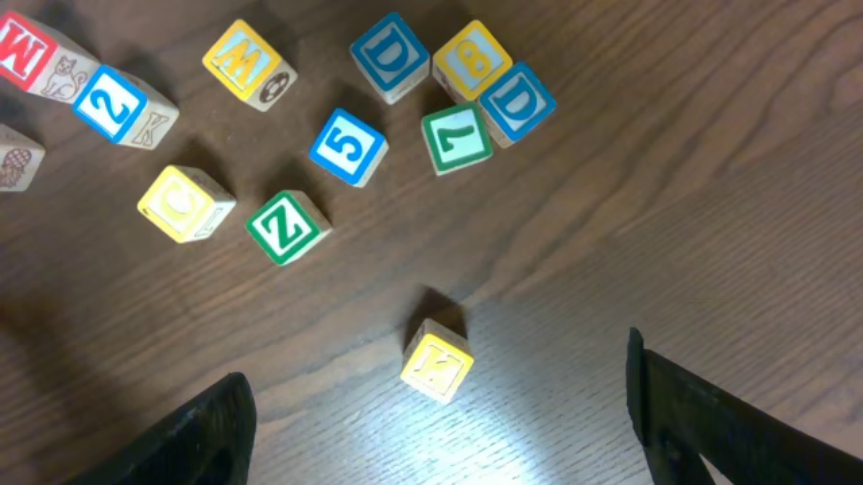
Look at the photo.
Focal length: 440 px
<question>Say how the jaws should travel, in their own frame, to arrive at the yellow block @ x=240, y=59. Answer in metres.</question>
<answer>It's 0.095 meters left, 0.063 meters up and 0.165 meters forward in the gripper's frame.</answer>
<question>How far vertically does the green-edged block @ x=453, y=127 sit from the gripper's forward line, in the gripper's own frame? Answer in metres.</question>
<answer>About 0.031 meters up.</answer>
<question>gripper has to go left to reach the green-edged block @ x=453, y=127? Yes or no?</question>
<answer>no</answer>
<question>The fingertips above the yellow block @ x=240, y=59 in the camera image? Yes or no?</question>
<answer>No.</answer>
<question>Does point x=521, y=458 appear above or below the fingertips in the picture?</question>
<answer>In the picture, point x=521, y=458 is below the fingertips.</answer>
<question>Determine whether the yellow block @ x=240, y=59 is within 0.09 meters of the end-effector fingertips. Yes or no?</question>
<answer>no</answer>
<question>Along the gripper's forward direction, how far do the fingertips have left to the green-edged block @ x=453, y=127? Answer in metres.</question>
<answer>About 0.158 meters along the axis.</answer>
